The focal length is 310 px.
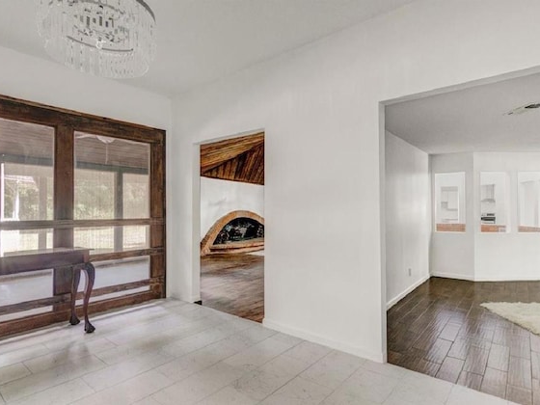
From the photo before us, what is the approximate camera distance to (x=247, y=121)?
359cm

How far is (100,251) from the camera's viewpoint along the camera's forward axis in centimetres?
399

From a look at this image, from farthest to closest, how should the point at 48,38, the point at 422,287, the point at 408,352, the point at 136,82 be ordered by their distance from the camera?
1. the point at 422,287
2. the point at 136,82
3. the point at 408,352
4. the point at 48,38

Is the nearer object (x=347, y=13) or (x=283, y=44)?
(x=347, y=13)

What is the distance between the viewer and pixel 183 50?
129 inches

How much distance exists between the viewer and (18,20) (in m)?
2.81

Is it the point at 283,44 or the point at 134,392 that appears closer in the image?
the point at 134,392

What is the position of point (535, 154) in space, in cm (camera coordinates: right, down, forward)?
(511, -92, 580)

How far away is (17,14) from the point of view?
8.97ft

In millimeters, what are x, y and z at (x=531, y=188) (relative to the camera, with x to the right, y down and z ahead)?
(5389, -289, 6208)

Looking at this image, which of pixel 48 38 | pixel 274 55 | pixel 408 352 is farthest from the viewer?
pixel 274 55

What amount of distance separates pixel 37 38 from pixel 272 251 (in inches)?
123

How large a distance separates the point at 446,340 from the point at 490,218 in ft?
14.2

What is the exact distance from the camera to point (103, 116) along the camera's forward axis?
13.1 feet

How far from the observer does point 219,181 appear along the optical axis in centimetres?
880

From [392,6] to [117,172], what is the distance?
11.9ft

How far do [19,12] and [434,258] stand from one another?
6.97 metres

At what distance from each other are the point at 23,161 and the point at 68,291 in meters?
1.52

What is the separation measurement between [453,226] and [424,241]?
929 millimetres

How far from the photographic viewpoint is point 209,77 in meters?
3.92

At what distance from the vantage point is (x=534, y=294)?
4.64 metres

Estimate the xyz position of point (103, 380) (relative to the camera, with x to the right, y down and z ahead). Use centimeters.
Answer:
(-124, 133, 237)
